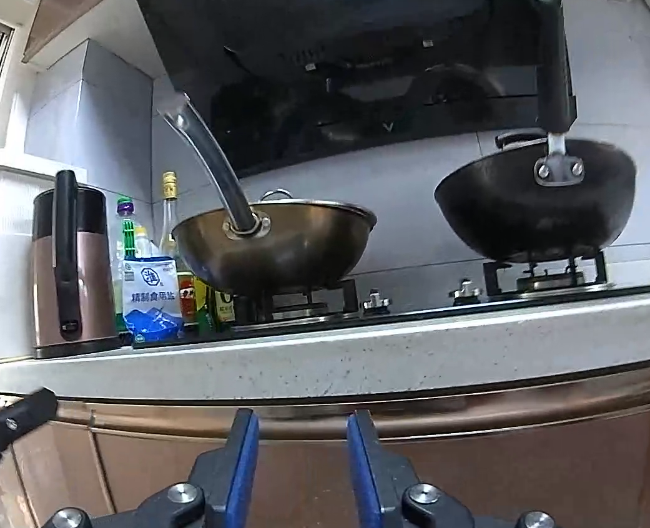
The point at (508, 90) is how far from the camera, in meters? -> 0.716 meters
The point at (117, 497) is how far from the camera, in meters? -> 0.337 meters
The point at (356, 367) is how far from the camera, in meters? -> 0.269 meters
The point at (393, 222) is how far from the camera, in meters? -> 0.861 meters
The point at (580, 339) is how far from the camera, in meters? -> 0.226 meters
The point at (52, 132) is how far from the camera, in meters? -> 0.779 meters
